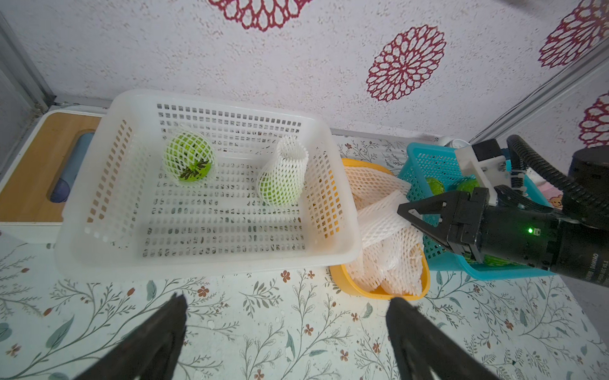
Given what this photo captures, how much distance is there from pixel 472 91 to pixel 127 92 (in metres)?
0.774

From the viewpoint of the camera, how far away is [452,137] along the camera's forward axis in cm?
70.9

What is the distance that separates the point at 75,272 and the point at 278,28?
0.433 meters

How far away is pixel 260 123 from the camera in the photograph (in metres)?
0.392

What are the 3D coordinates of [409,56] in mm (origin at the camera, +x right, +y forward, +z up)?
(260, 461, 268)

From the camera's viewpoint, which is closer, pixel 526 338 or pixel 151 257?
pixel 151 257

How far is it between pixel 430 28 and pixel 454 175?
1.055 ft

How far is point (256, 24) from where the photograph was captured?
1.239 ft

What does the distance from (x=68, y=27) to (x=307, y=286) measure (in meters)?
0.560

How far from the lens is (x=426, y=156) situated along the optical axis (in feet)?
1.563

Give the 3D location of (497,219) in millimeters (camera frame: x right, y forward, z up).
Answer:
(236, 241, -34)

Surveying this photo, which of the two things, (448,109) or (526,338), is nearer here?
(526,338)

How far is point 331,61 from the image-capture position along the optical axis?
1.470 ft

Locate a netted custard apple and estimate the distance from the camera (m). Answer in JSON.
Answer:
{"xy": [188, 161], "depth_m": 0.333}

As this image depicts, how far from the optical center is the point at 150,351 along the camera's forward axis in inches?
2.75

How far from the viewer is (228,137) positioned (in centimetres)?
40.0

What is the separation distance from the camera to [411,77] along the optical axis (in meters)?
0.504

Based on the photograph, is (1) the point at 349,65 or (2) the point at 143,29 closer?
(2) the point at 143,29
